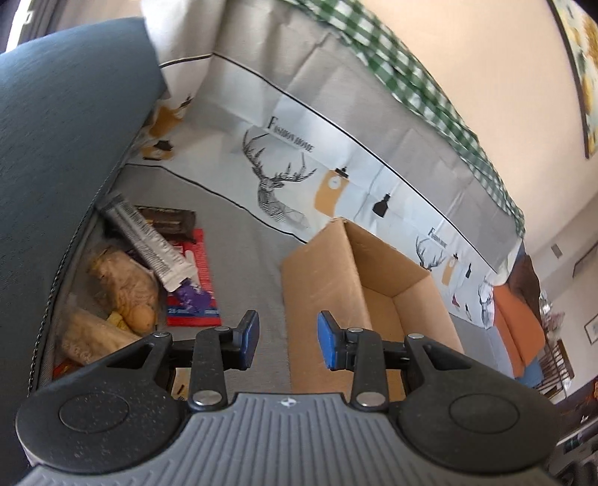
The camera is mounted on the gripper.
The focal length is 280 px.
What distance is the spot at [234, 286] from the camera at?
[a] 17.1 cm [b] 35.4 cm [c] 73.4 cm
[b] 35.4 cm
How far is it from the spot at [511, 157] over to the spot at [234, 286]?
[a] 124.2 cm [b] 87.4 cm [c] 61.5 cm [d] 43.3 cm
[a] 124.2 cm
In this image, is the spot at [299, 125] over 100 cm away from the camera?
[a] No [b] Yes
[a] No
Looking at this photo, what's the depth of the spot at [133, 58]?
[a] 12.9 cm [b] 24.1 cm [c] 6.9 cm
[b] 24.1 cm
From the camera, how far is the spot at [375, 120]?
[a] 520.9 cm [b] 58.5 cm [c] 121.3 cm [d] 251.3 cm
[b] 58.5 cm
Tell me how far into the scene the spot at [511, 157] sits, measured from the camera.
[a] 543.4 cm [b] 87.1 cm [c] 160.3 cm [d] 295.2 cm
[b] 87.1 cm
